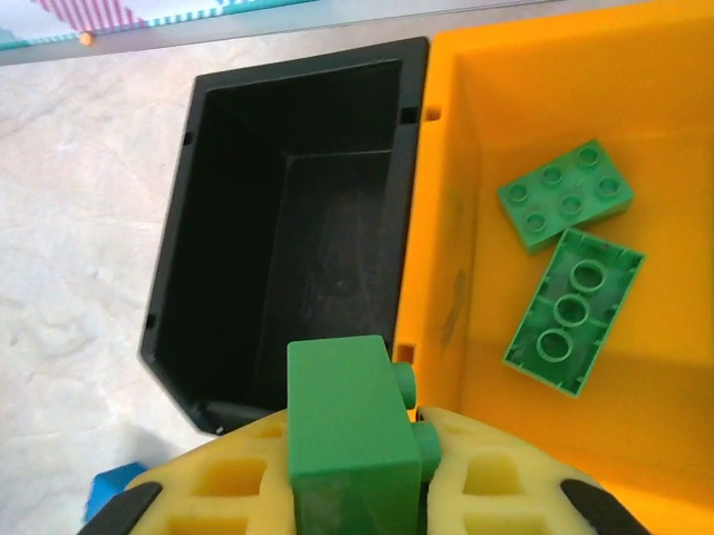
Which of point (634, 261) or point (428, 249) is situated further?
point (634, 261)

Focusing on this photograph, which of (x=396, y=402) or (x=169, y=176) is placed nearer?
(x=396, y=402)

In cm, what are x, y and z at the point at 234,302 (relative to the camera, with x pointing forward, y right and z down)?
(24.1, -6.4, 1.8)

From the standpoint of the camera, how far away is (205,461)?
6.8 centimetres

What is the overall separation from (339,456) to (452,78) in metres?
0.146

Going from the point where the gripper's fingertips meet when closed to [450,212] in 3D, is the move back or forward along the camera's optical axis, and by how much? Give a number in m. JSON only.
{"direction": "forward", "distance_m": 0.076}

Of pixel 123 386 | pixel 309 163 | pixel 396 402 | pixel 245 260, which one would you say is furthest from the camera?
pixel 123 386

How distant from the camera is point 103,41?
394mm

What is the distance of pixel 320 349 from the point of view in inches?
3.29

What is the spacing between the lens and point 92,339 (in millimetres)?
343

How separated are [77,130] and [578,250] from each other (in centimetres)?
40.4

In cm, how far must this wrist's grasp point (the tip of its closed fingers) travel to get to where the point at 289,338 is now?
16.7

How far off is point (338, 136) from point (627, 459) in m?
0.205

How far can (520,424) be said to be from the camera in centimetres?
19.8

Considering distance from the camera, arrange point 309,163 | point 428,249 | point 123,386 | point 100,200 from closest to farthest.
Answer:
point 428,249
point 309,163
point 123,386
point 100,200

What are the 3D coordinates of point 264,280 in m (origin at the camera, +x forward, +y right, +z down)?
(0.264, -0.052, 0.007)

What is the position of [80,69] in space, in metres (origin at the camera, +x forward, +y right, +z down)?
(0.386, -0.241, -0.178)

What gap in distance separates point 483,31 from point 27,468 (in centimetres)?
45.0

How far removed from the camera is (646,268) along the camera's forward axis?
189 mm

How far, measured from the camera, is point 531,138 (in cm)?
21.2

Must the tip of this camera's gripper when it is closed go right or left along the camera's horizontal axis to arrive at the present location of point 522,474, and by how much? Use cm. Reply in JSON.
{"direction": "right", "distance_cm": 2.4}

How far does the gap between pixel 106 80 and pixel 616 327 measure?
0.415 metres

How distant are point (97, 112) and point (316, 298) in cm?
27.4

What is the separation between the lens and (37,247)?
38.5 centimetres

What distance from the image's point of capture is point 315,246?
0.259 m

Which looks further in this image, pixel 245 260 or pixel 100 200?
pixel 100 200

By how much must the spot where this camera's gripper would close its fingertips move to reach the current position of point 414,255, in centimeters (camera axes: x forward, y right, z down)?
(6.0, 2.0, -4.0)
